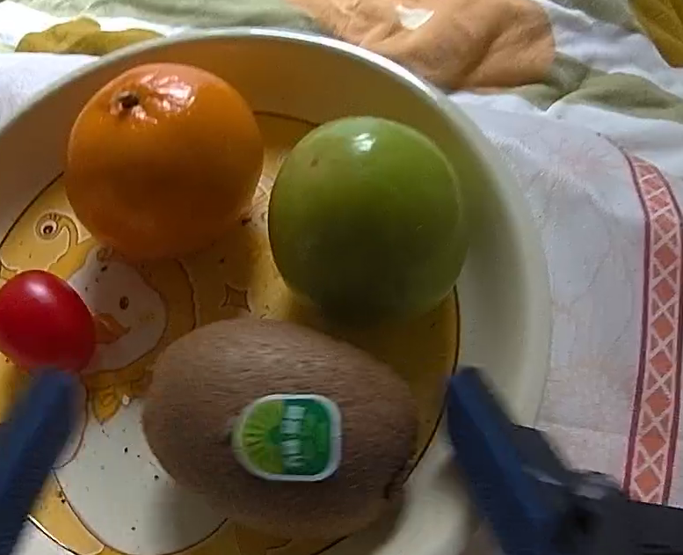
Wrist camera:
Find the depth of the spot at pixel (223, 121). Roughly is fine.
5 inches.

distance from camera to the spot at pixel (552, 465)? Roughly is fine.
3 inches.

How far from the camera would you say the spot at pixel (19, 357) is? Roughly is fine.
5 inches.

